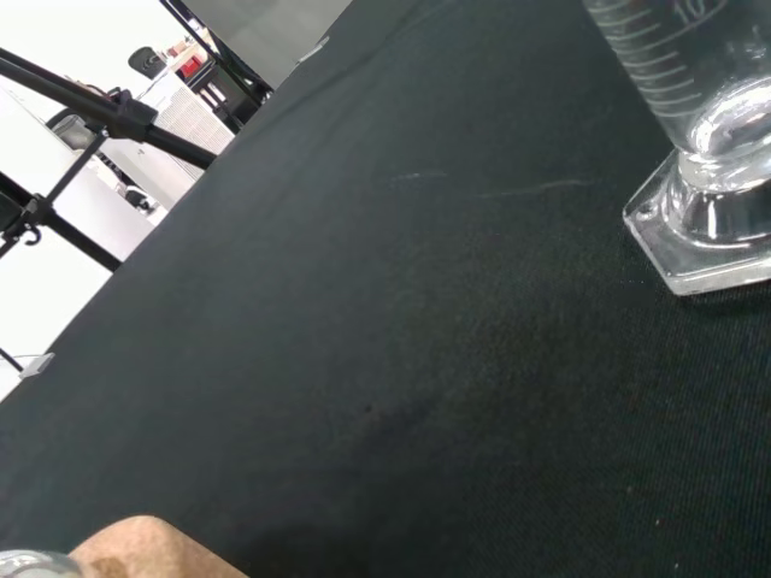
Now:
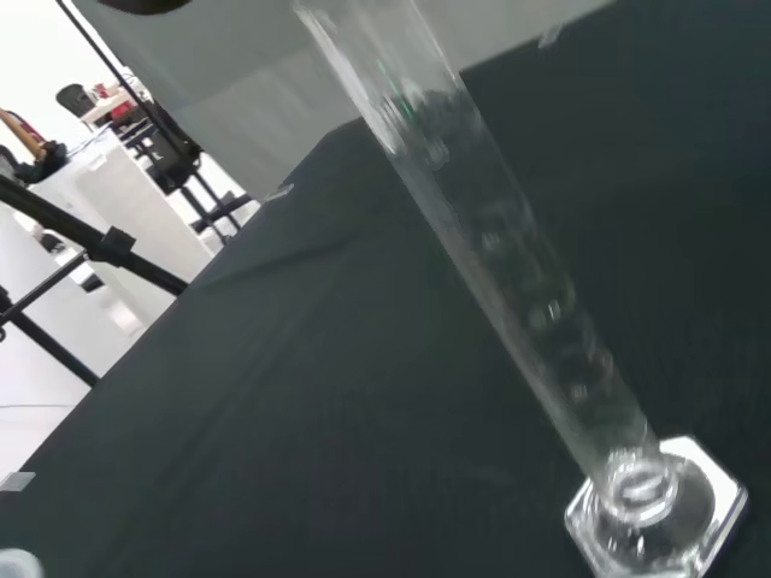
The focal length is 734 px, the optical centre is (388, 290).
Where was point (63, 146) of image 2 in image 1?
[127, 92]
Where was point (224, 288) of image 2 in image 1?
[252, 144]
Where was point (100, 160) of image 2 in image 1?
[165, 102]
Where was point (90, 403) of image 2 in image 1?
[116, 281]
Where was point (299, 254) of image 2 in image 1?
[328, 86]
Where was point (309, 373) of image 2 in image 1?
[328, 181]
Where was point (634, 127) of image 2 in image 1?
out of view
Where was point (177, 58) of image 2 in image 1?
out of view
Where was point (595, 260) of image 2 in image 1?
out of view
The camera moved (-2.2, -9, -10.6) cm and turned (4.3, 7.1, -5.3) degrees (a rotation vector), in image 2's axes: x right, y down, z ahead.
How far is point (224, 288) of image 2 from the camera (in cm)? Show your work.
Match in image 1: (252, 144)
Lens distortion: small
Without the rotation = (252, 144) rotated by (-4.3, -7.1, 5.3) degrees = (170, 181)
Parallax in y = 181 - 288 = -107 px
Pixels from centre = 181 - 290 = -109 px
Depth = (focal length × move down - pixels from centre × move ahead) / parallax = (734 × (-9) - (-109) × (-10.6)) / (-107) = (-6606 - 1155.4) / (-107) = -7761.4 / (-107) = 72.5 cm
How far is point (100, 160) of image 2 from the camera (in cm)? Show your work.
Match in image 1: (165, 102)
Lens distortion: small
Without the rotation = (165, 102) rotated by (-4.3, -7.1, 5.3) degrees = (83, 128)
Parallax in y = 128 - 160 = -32 px
Pixels from centre = 128 - 290 = -162 px
Depth = (focal length × move down - pixels from centre × move ahead) / parallax = (734 × (-9) - (-162) × (-10.6)) / (-32) = (-6606 - 1717.2) / (-32) = -8323.2 / (-32) = 260.1 cm
